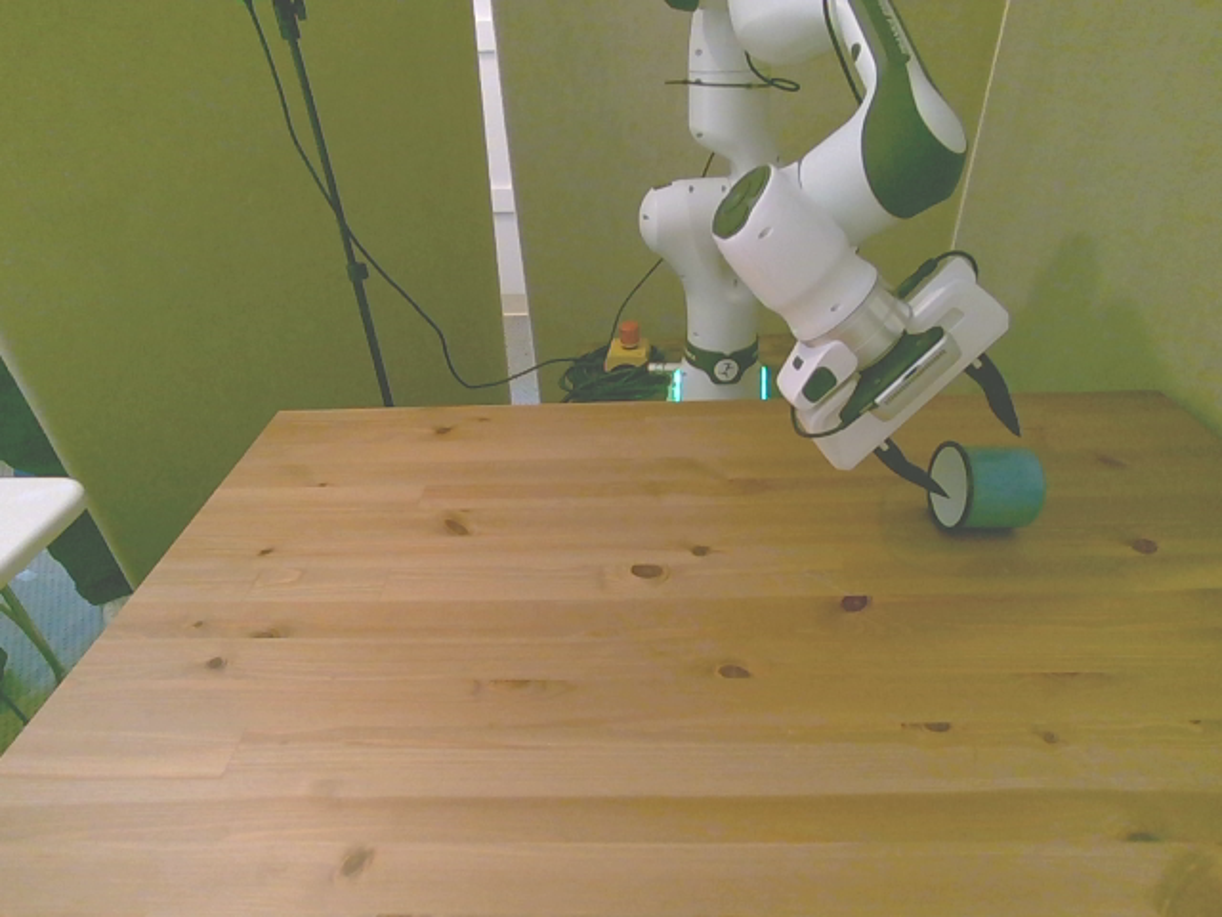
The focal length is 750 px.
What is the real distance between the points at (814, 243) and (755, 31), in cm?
27.1
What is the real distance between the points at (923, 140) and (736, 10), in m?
0.273
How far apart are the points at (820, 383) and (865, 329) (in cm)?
5.8
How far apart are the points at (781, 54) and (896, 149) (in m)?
0.231
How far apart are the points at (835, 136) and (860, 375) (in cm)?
20.0
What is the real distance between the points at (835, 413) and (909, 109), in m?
0.249
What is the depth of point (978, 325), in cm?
64.5
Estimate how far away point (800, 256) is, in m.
0.590
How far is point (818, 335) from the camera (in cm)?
63.2
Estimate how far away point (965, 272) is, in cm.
64.1
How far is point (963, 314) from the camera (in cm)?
64.1
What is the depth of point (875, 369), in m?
0.646
